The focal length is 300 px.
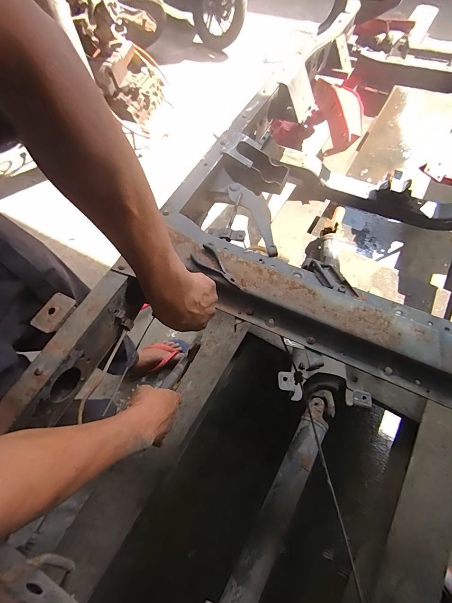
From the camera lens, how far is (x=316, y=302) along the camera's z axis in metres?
0.516

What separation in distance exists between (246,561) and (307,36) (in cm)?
291.7

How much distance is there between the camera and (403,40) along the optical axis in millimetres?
1242

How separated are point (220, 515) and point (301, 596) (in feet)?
1.030

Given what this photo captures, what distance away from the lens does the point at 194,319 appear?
0.389m

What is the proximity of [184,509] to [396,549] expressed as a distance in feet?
2.215

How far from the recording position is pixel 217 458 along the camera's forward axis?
1145mm

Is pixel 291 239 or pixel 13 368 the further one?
pixel 291 239

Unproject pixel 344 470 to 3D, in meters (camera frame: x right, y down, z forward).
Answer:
(0.425, 0.604, 1.079)

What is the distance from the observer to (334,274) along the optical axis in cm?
56.7

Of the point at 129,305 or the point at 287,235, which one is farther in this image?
the point at 287,235

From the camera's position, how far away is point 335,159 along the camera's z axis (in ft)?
3.677

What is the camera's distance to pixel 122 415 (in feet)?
1.292

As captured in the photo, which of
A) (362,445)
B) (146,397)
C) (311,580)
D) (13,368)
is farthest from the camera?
(362,445)

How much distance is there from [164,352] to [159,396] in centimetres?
65.1

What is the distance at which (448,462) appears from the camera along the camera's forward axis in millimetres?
737

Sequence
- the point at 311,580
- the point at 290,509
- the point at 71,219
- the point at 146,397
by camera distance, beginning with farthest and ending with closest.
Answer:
the point at 71,219, the point at 311,580, the point at 290,509, the point at 146,397

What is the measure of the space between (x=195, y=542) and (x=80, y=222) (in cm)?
159.0

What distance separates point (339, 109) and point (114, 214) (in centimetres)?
113.0

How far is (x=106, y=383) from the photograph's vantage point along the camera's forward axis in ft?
3.729

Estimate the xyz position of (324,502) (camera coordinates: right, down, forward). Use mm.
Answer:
(360, 732, 1096)

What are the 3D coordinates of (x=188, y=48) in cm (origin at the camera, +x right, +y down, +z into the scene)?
(-27.1, -182.1, 216.5)

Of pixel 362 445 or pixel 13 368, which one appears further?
pixel 362 445
